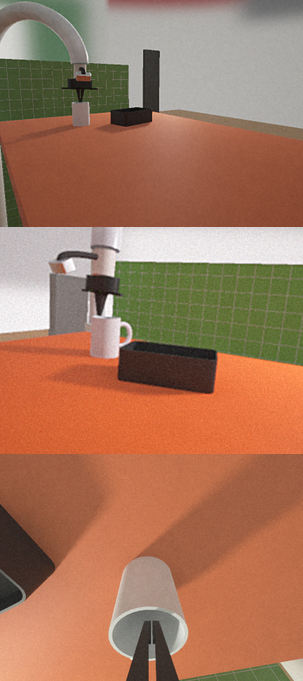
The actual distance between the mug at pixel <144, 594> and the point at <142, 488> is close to 4.2 in.
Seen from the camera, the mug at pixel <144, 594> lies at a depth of 5.0 in.
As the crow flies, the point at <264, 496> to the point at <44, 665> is 16.7 in.
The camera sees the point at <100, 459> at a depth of 5.8 in.
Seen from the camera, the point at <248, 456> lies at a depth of 5.9 in.
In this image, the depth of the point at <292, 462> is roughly 6.0 in.
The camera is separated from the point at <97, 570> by 7.9 in.
